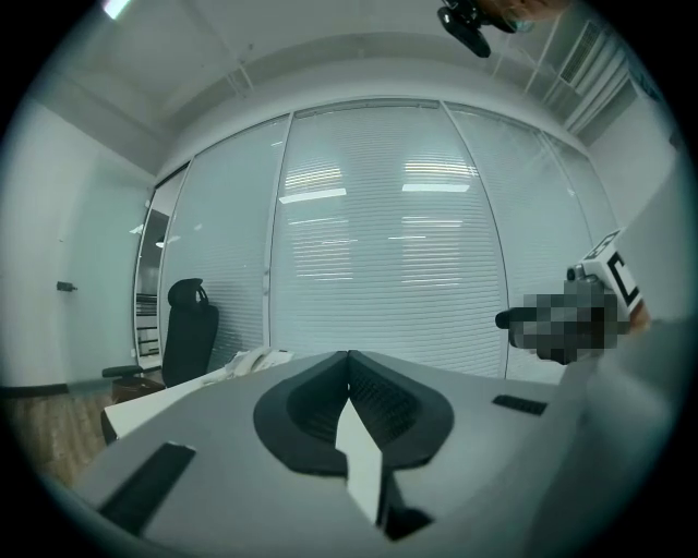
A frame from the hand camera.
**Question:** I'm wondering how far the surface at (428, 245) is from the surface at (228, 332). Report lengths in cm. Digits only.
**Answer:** 108

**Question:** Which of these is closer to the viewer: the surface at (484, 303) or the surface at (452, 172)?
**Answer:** surface at (484, 303)

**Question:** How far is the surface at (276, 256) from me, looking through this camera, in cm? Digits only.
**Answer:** 74

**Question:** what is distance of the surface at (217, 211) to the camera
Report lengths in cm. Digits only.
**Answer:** 85

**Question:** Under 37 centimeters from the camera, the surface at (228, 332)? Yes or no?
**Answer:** no

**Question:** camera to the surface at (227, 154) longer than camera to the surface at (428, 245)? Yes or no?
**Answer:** yes

